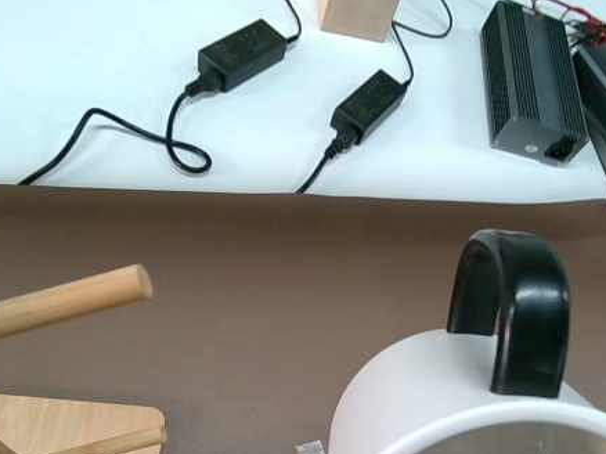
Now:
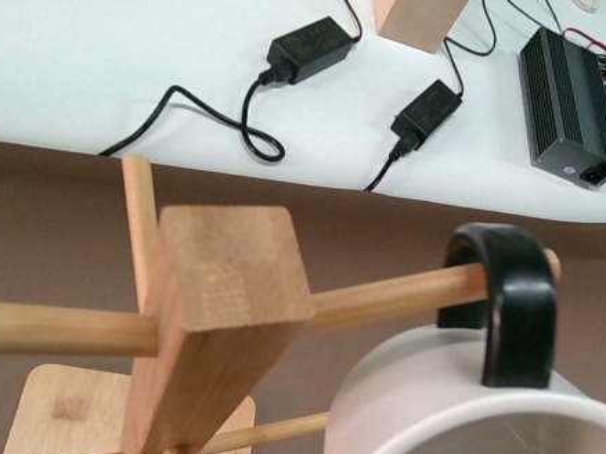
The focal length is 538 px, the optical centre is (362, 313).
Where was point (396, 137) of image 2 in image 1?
[334, 134]
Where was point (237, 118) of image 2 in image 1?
[162, 133]
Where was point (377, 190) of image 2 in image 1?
[310, 191]
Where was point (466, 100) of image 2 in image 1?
[416, 86]
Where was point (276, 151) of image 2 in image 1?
[202, 162]
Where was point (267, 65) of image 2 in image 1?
[196, 76]
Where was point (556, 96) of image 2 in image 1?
[512, 72]
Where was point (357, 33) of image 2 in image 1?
[295, 32]
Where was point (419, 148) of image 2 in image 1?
[361, 143]
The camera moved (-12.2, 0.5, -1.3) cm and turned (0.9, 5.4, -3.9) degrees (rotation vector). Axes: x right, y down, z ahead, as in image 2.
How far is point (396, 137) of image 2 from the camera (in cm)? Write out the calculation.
Match in image 1: (334, 134)
Lens distortion: small
Corrected for the turn = (334, 134) rotated by (-0.9, -5.4, 3.9) degrees = (295, 139)
Parallax in x = 295 − 396 = -101 px
Pixels from centre = 295 − 362 = -67 px
Depth = (focal length × move right − pixels from centre × move ahead) ÷ parallax = (538 × (-12.2) − (-67) × (-1.3)) ÷ (-101) = (-6563.6 − 87.1) ÷ (-101) = -6650.7 ÷ (-101) = 65.8 cm
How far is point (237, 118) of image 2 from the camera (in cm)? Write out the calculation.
Match in image 1: (162, 133)
Lens distortion: small
Corrected for the turn = (162, 133) rotated by (-0.9, -5.4, 3.9) degrees = (116, 120)
Parallax in x = 116 − 237 = -121 px
Pixels from centre = 116 − 362 = -246 px
Depth = (focal length × move right − pixels from centre × move ahead) ÷ parallax = (538 × (-12.2) − (-246) × (-1.3)) ÷ (-121) = (-6563.6 − 319.8) ÷ (-121) = -6883.4 ÷ (-121) = 56.9 cm
